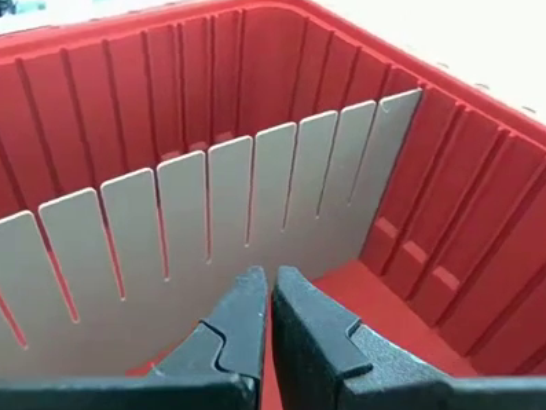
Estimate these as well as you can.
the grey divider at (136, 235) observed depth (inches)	10.0
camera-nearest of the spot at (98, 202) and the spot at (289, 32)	spot at (98, 202)
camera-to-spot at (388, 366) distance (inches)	2.5
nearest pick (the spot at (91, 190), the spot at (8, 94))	spot at (91, 190)
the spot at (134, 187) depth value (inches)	9.2
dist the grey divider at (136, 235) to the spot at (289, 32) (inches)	9.7
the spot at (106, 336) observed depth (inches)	11.6
